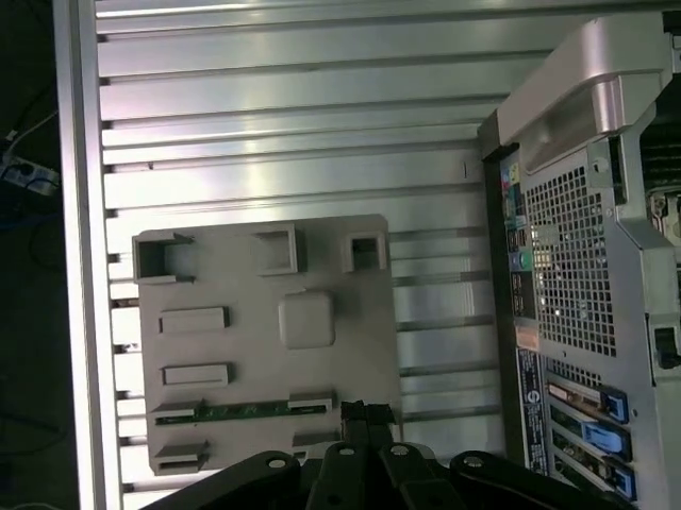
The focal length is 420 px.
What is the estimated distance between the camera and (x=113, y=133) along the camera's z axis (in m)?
0.372

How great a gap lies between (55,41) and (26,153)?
104.4 centimetres

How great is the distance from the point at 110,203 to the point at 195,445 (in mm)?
222

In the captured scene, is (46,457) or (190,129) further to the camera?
(46,457)

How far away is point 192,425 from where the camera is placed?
1.138ft

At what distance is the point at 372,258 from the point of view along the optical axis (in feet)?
1.162

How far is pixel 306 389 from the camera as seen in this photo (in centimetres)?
35.9

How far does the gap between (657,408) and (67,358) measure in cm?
133.5

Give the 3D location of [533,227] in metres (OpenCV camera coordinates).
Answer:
(0.144, -0.025, 0.311)

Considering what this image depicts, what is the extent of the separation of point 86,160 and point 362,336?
290 millimetres

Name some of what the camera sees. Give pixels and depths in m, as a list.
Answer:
- grey holder tray (351, 308): 0.363 m
- open computer case (585, 267): 0.252 m
- ribbed aluminium counter (267, 128): 0.375 m

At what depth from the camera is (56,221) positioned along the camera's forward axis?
46.16 inches

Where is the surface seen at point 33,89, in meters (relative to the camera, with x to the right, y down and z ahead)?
(-0.881, -0.496, 1.204)

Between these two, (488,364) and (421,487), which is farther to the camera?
(488,364)

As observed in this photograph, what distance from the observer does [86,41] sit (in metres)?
0.374

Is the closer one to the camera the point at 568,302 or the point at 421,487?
the point at 421,487

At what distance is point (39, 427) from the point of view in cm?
115.2

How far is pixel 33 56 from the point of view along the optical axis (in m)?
1.211
